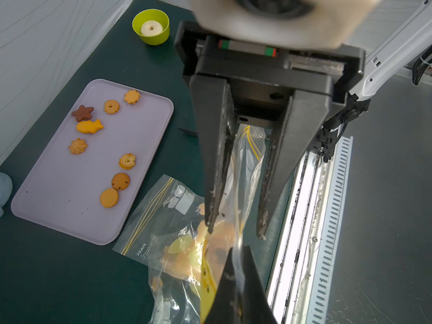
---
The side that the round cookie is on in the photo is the left.
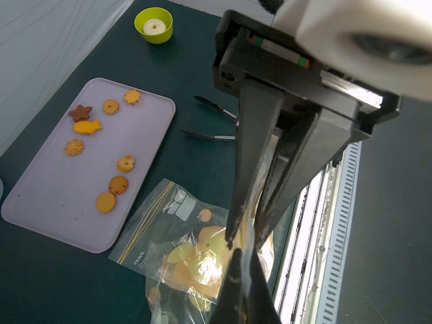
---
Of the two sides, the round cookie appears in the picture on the left.
